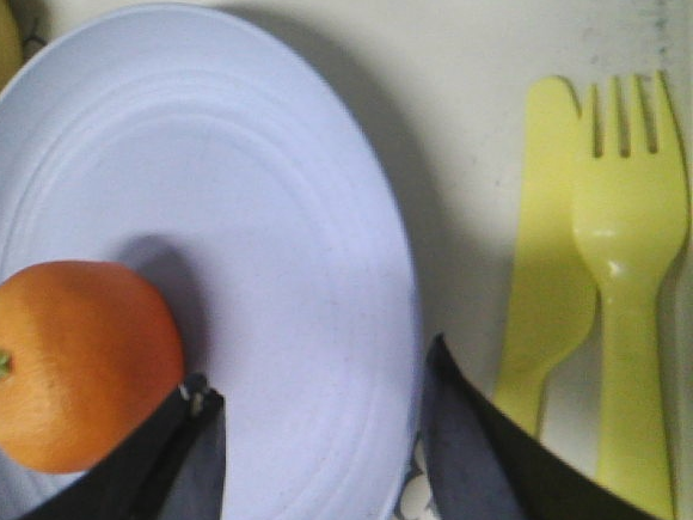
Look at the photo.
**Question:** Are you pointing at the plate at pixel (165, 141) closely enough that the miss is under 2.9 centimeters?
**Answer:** no

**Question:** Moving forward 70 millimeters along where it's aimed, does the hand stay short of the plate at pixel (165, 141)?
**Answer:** yes

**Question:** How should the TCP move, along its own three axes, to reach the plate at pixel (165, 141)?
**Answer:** left by 5.9 centimeters / up by 3.1 centimeters / forward by 13.2 centimeters

